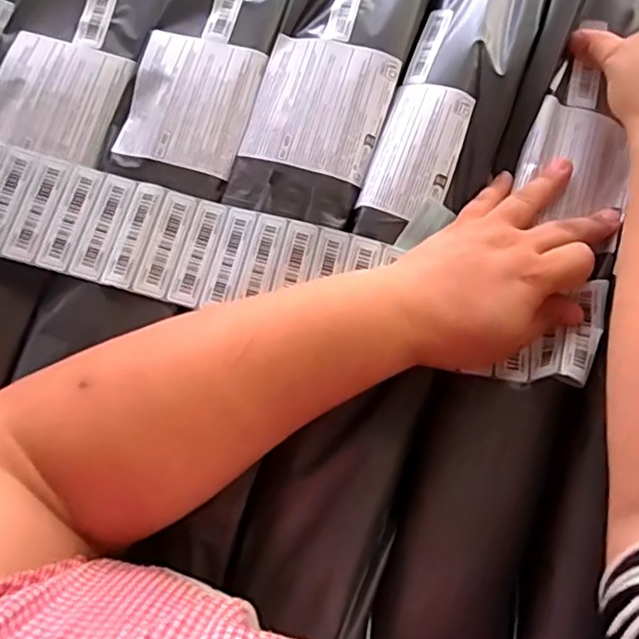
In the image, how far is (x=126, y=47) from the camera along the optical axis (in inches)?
17.75

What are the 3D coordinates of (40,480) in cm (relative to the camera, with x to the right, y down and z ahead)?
(-12.5, 7.0, 31.7)

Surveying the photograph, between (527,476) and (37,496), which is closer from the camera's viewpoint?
(37,496)

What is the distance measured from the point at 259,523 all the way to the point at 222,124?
26.2cm

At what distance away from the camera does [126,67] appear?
44.7 centimetres

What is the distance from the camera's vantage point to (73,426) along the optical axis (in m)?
0.322

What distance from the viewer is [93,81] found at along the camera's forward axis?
1.460 ft

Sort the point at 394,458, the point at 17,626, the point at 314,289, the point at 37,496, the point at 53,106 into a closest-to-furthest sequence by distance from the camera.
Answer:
the point at 17,626
the point at 37,496
the point at 314,289
the point at 394,458
the point at 53,106

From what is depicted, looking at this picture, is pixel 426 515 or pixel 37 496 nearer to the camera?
pixel 37 496

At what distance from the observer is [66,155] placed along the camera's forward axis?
44.0cm

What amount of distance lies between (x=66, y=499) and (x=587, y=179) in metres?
0.356

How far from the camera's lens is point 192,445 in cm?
33.3

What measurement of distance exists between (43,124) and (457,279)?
301mm

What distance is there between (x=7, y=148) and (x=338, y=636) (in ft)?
1.198

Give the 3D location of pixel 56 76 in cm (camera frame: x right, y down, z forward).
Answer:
(-18.4, -17.3, 44.2)

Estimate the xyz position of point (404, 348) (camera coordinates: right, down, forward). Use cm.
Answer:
(4.9, 1.4, 35.3)

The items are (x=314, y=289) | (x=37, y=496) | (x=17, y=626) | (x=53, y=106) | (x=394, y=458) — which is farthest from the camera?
(x=53, y=106)

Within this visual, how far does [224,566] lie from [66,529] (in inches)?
4.58

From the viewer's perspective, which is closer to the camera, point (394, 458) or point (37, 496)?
point (37, 496)

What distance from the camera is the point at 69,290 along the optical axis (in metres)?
0.428

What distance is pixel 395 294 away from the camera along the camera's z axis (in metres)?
0.353

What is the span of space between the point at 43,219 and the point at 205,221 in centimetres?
10.4

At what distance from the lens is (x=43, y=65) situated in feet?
1.447
